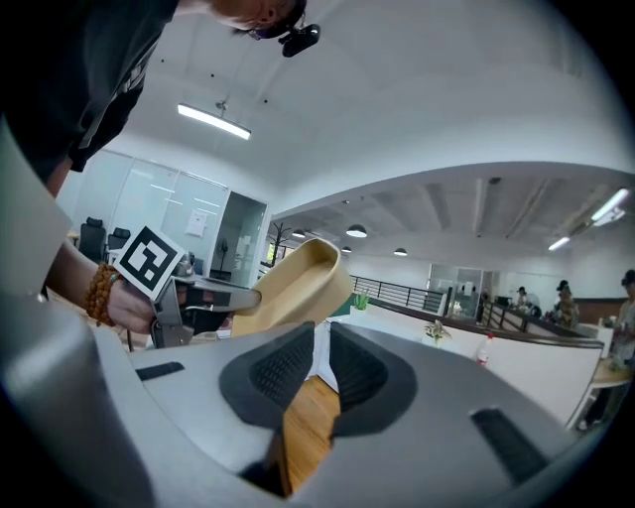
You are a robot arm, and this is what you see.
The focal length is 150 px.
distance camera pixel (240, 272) 350.6 cm
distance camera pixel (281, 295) 23.3 cm
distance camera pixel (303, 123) 231.1 cm
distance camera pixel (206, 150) 232.6 cm
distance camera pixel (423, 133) 105.6 cm
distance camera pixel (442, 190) 299.8 cm
